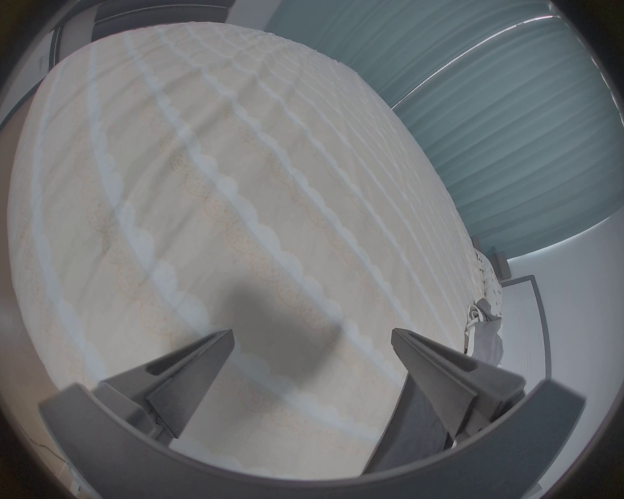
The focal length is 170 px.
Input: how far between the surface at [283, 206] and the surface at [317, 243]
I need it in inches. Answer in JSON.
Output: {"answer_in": 1.9}
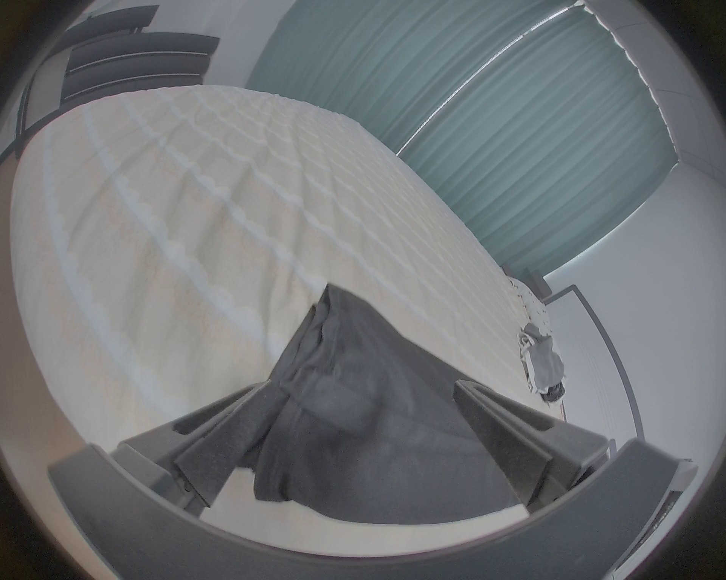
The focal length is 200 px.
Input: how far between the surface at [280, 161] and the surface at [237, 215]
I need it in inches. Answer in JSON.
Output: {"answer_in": 6.1}
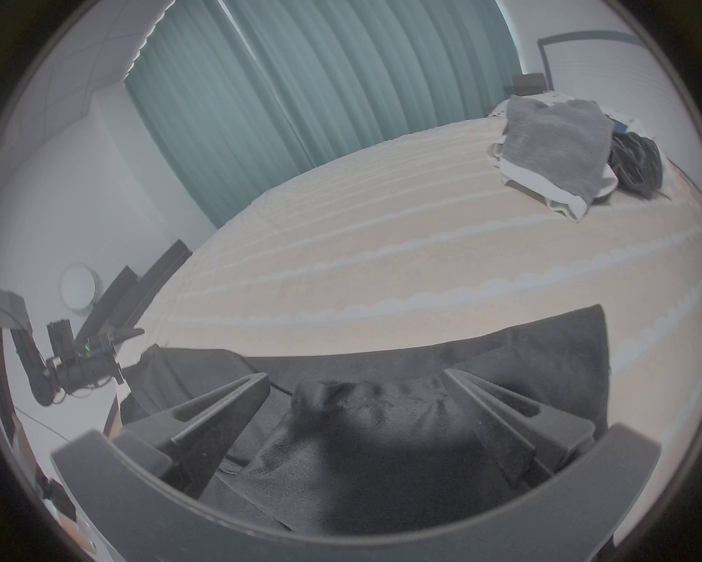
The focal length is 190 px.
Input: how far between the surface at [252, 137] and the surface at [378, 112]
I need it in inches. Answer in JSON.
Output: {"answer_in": 41.4}
